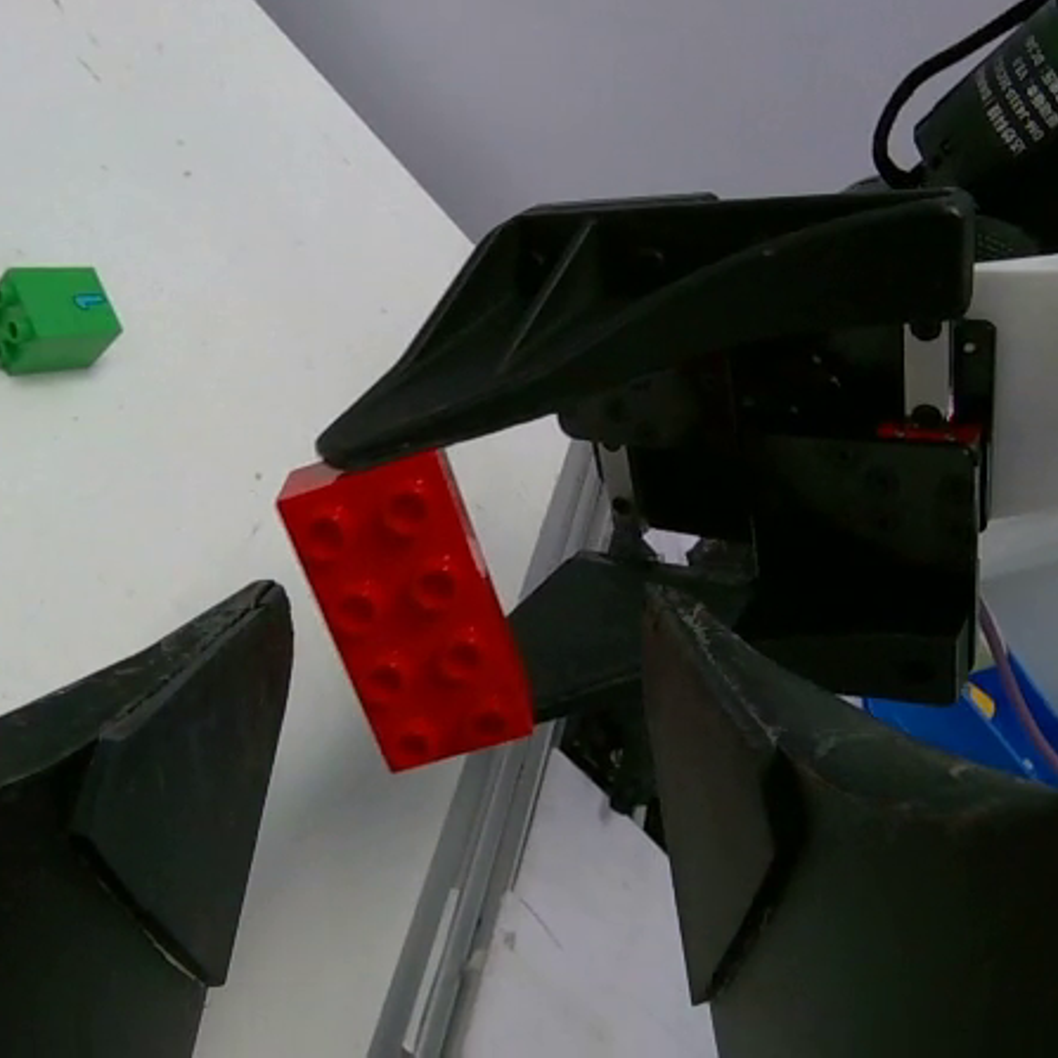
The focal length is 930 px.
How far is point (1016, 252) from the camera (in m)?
0.226
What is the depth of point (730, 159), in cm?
68.2
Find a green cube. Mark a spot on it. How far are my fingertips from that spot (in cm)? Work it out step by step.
Where the fingertips would meet: at (462, 603), depth ≈ 14.9 cm
Green cube: at (48, 318), depth ≈ 36.9 cm
Forward = object depth - fingertip depth = 36.9 - 14.9 = 22.0 cm
Right of the fingertips ≈ -17.3 cm
Down from the fingertips ≈ -8.9 cm
Distance = sqrt(forward^2 + right^2 + down^2) = sqrt(22.0^2 + (-17.3)^2 + (-8.9)^2) = 29.4 cm
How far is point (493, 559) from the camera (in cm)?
56.2
